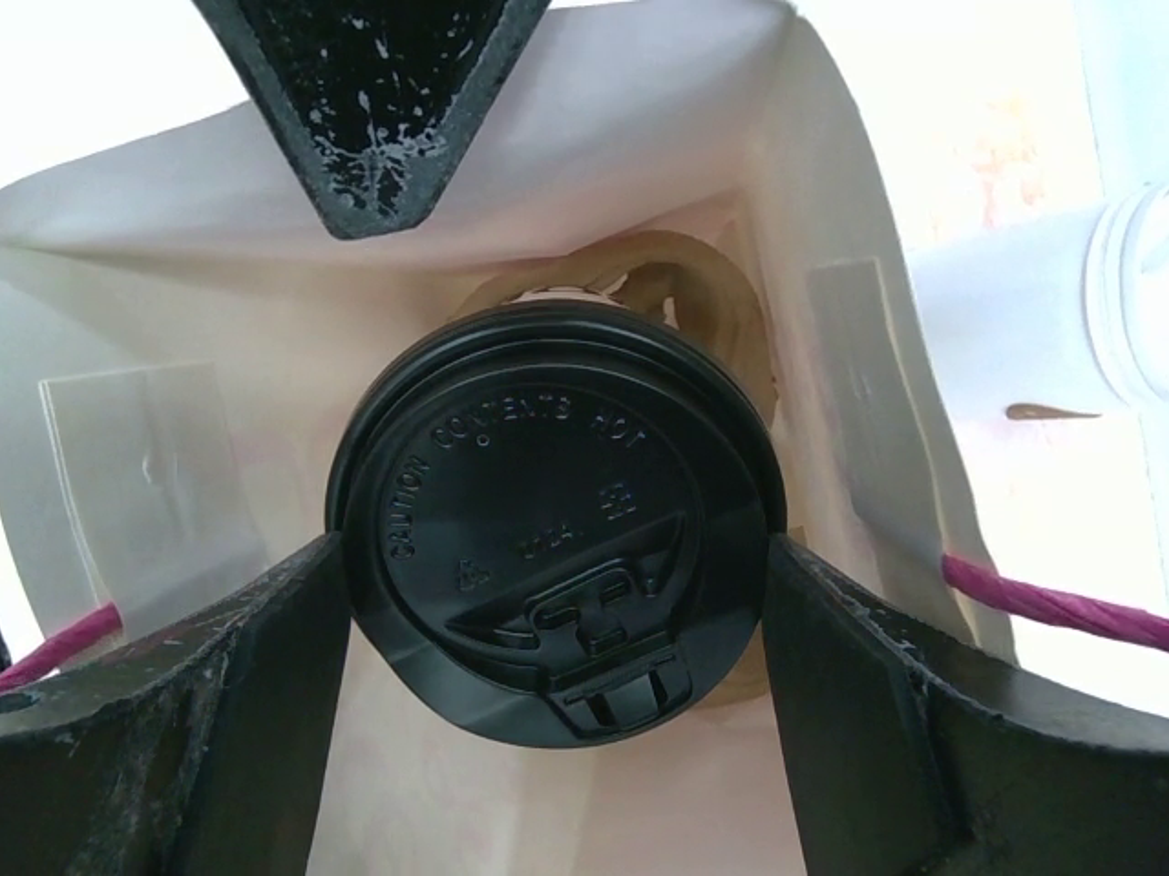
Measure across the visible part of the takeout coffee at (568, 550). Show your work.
True span ≈ 8.3 cm
Edges: (500, 309), (621, 737)
Span in the image = √((621 − 500)² + (737 − 309)²) = 445 px
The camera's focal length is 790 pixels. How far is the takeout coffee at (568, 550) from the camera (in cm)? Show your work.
Distance from the camera = focal length × true span / span in the image = 790 × 8.3 / 445 = 14.7 cm
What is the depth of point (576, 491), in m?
0.140
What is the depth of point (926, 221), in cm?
49.1
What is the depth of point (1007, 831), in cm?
6.4
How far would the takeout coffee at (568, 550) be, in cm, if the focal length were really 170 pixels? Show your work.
Distance from the camera = focal length × true span / span in the image = 170 × 8.3 / 445 = 3.2 cm
